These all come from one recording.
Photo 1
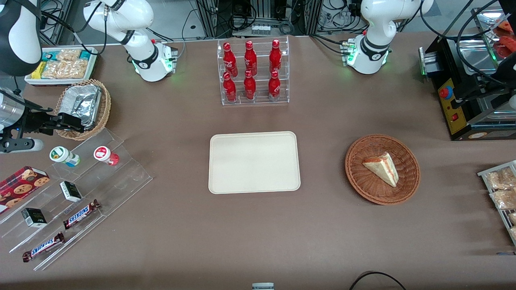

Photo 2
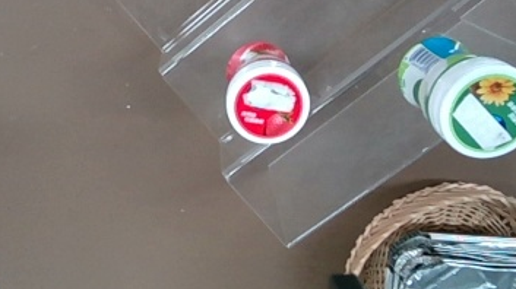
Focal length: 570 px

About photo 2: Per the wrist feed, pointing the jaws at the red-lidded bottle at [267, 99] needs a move up.
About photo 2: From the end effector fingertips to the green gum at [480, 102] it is 220 millimeters.
